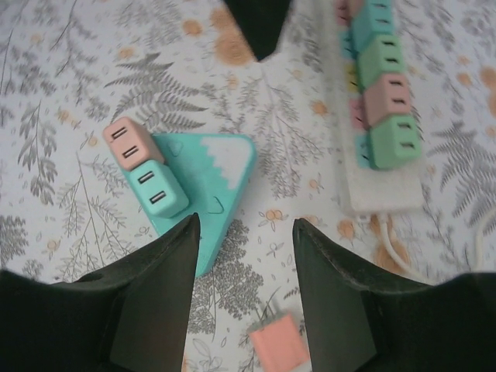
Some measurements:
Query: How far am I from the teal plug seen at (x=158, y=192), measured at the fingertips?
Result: 10.3 cm.
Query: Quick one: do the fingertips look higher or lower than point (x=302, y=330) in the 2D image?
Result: Higher.
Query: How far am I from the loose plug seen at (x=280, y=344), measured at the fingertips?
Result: 16.5 cm.
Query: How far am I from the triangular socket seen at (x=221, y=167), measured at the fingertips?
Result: 13.1 cm.
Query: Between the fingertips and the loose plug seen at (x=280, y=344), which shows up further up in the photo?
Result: The fingertips.
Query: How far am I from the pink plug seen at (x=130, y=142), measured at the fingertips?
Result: 13.4 cm.
